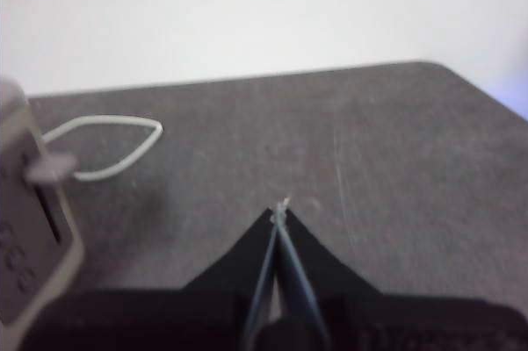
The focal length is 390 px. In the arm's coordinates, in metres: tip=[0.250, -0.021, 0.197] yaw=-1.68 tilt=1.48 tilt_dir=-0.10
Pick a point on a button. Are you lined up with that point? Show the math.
Button: pixel (15, 256)
Going straight down, the gripper lands: below the picture
Offset right in the picture ~ -0.175 m
Offset up in the picture ~ 0.084 m
Picture right, in the arm's axes = (cos(yaw), sin(yaw)) = (cos(-1.68), sin(-1.68)) = (-0.109, -0.994)
Picture up, in the arm's axes = (-sin(yaw), cos(yaw)) = (0.994, -0.109)
Move = offset right * picture right + offset up * picture up = -0.175 * (-0.109, -0.994) + 0.084 * (0.994, -0.109) = (0.103, 0.165) m
Goal = tip + move = (0.250, -0.021) + (0.103, 0.165) = (0.353, 0.144) m
Length of the move = sqrt(0.103**2 + 0.165**2) = 0.195 m
Lined up (within 0.02 m)? 0.195 >= 0.02, so no
